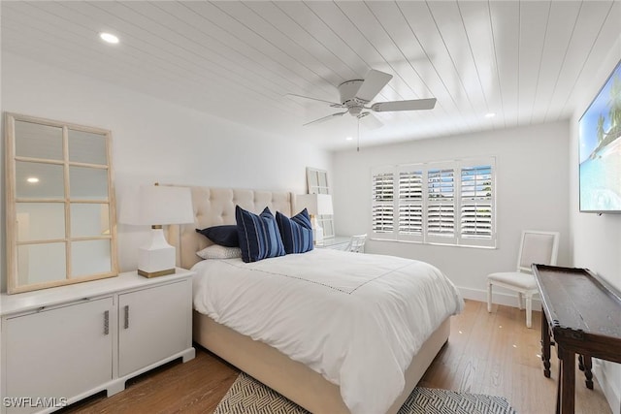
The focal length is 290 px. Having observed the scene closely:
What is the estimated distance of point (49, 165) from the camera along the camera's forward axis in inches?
84.0

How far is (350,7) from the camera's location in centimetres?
151

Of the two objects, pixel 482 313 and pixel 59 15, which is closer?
pixel 59 15

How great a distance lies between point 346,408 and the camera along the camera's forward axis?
1.60 metres

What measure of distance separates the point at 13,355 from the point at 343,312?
1.89m

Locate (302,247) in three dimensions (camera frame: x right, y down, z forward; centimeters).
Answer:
(-9, 45, 318)

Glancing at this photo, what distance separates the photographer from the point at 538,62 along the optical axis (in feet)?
6.73

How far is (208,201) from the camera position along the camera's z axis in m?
3.12

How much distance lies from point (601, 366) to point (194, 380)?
3003 mm

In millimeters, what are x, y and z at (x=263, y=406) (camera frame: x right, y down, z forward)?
(-313, 1328, 1899)

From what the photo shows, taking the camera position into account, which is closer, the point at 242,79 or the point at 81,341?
the point at 81,341

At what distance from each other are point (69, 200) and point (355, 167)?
4.09 metres

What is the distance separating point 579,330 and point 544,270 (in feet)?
4.48

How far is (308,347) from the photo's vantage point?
5.52ft

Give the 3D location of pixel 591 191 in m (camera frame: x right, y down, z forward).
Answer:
(2.02, -0.11, 2.06)

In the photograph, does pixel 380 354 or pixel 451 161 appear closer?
pixel 380 354

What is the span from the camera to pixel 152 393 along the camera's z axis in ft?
6.67

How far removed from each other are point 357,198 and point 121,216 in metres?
3.73

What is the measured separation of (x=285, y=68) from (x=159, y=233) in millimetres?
1723

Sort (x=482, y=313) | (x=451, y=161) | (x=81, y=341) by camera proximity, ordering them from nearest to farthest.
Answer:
1. (x=81, y=341)
2. (x=482, y=313)
3. (x=451, y=161)

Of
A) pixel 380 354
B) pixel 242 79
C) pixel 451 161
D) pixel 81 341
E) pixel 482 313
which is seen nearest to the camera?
pixel 380 354

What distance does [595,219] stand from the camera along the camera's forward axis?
2.21 m

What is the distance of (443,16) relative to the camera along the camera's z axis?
1570 millimetres
